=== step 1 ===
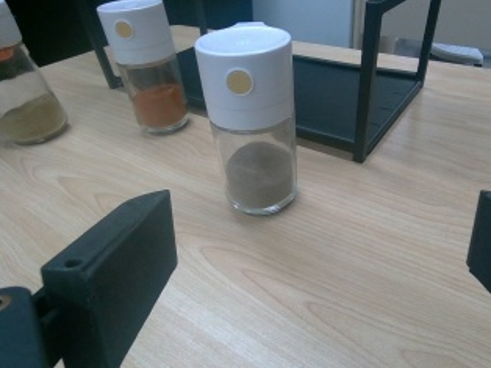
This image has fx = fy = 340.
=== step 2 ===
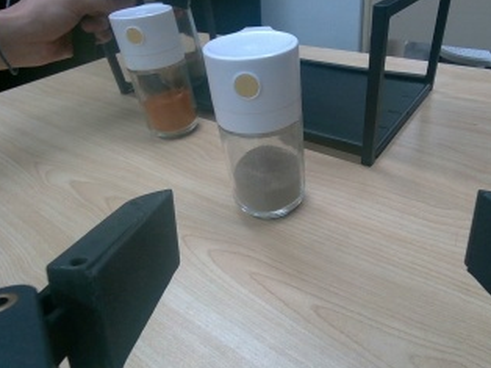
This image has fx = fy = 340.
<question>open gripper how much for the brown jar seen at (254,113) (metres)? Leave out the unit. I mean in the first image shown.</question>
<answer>0.06</answer>
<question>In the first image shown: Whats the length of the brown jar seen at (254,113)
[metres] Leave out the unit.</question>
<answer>0.14</answer>
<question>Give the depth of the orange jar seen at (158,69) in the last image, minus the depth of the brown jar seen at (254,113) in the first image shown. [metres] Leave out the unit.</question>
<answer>0.13</answer>
